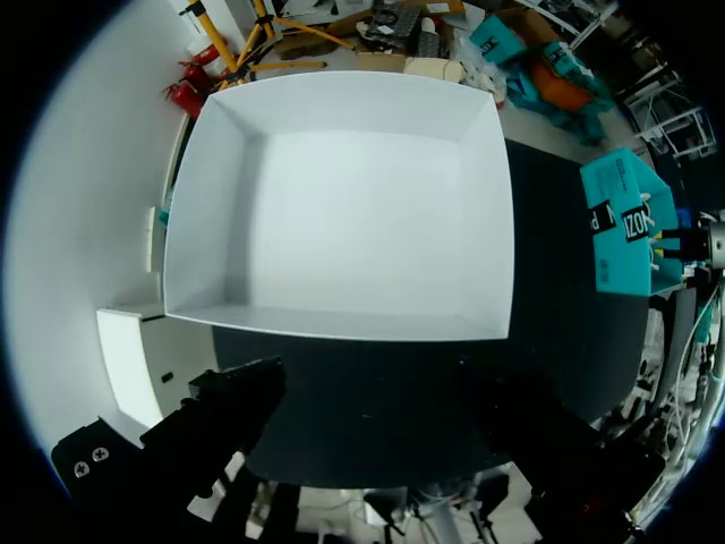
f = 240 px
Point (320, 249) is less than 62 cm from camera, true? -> yep
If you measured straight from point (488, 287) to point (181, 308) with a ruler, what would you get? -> 37.1 cm
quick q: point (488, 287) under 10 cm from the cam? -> nope
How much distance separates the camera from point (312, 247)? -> 34.3 cm
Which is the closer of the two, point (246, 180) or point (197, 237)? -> point (197, 237)
